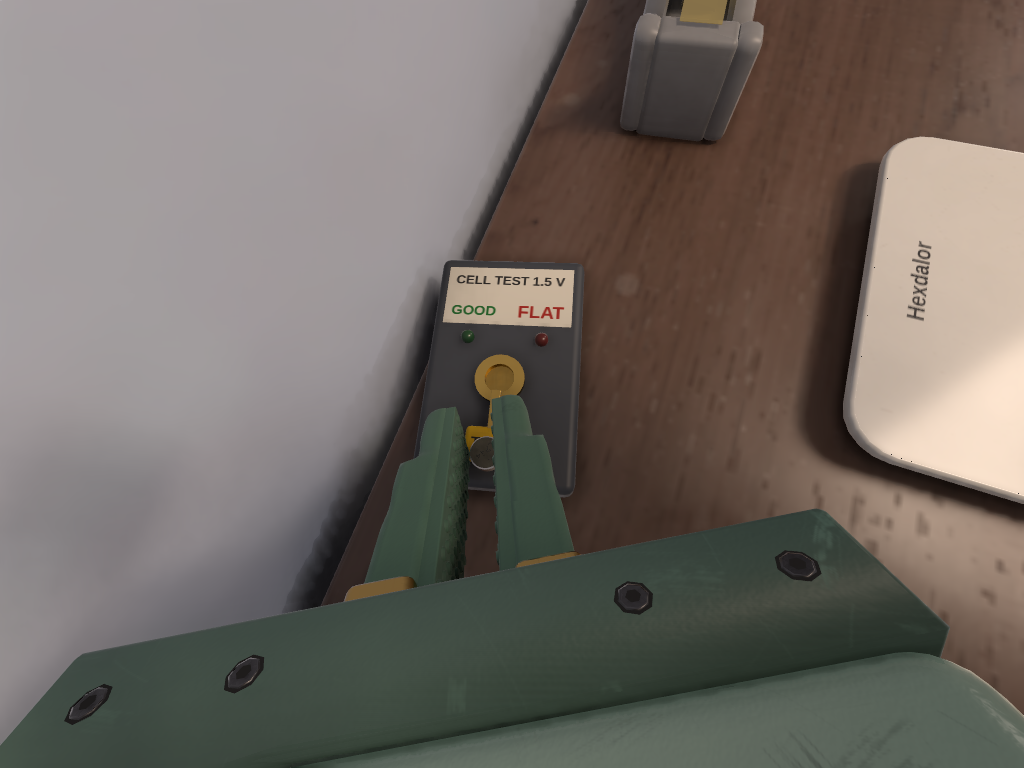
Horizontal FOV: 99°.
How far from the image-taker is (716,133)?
0.242 m

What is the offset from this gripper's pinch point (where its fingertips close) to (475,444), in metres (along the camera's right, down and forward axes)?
(-0.002, 0.006, 0.002)

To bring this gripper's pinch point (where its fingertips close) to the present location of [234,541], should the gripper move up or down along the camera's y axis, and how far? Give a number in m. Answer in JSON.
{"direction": "down", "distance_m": 0.040}

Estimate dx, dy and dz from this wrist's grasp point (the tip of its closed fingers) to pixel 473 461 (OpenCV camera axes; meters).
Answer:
(-0.002, 0.012, 0.000)

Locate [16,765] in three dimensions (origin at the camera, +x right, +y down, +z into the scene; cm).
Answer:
(-5.8, 4.4, 5.1)

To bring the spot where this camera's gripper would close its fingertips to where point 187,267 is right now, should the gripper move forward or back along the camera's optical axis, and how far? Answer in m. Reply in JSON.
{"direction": "back", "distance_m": 0.044}

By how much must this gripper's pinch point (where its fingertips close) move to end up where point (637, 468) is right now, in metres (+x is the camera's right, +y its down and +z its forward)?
(0.067, 0.023, 0.046)

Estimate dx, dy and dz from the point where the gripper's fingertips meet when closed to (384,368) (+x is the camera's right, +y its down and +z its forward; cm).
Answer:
(-5.2, -2.2, 6.6)

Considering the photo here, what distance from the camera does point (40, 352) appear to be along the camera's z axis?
85 mm

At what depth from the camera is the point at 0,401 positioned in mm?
81

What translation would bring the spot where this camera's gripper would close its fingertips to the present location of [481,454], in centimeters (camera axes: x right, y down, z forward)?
(0.0, 1.0, 0.1)

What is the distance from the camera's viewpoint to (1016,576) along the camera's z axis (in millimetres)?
172

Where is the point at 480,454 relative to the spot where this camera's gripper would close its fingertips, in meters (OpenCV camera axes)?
(0.000, 0.010, 0.001)

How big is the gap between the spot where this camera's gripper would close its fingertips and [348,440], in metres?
0.086

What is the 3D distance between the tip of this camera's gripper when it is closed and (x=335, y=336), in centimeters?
7.0

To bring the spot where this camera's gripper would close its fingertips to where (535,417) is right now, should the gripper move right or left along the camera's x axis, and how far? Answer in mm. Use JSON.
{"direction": "right", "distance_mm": 21}

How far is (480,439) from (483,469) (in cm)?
1.0

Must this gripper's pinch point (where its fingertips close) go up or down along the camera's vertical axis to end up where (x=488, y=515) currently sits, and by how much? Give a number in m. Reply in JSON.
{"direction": "down", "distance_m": 0.044}
